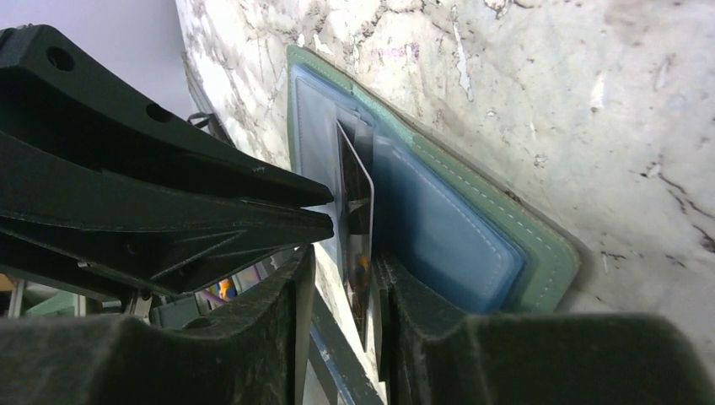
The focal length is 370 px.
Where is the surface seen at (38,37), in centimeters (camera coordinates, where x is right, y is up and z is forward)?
(-10.0, 5.2, 11.3)

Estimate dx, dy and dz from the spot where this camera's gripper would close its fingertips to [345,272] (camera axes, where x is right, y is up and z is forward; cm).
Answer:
(0.0, -1.3, 2.4)

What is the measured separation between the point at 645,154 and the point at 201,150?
0.454 feet

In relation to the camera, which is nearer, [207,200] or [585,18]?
[585,18]

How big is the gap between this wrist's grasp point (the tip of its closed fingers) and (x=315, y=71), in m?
0.082

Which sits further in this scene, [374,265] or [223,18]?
[223,18]

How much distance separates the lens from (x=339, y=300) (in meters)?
0.238

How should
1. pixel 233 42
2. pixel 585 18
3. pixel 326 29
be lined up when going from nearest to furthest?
pixel 585 18, pixel 326 29, pixel 233 42

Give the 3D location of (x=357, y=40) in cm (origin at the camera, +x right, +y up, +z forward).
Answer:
(-0.1, 6.1, 13.5)

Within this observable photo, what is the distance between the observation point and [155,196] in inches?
5.01

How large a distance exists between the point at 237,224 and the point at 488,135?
99 mm

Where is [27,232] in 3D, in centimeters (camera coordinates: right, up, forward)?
(-10.1, -0.8, 11.0)

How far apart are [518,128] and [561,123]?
0.011 meters

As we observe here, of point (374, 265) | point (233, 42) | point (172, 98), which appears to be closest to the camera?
point (374, 265)

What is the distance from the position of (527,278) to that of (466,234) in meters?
0.019

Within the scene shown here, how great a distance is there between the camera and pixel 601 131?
69 millimetres

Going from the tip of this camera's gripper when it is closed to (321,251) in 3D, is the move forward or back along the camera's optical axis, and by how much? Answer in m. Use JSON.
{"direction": "forward", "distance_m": 0.089}

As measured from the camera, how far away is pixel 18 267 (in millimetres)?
124

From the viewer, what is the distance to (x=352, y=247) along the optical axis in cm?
15.4

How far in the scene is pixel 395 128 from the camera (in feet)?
0.407

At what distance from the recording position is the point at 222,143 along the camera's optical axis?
5.94 inches

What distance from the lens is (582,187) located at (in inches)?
2.98

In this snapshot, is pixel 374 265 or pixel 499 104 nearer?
pixel 499 104

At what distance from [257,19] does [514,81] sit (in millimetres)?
197

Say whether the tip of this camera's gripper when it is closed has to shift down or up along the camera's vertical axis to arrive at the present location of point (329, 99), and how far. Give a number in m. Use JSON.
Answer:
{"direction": "up", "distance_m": 0.063}

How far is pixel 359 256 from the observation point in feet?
0.489

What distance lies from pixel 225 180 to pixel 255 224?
2.5 cm
